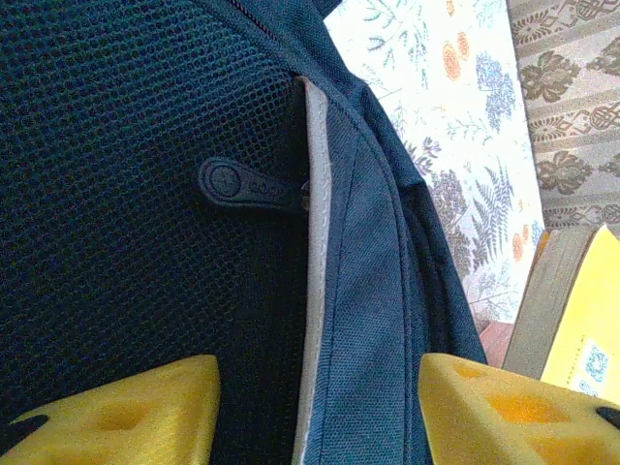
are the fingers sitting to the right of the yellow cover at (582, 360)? No
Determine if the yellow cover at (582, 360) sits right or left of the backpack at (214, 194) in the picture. Right
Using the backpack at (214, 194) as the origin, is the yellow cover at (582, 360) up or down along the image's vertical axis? Down
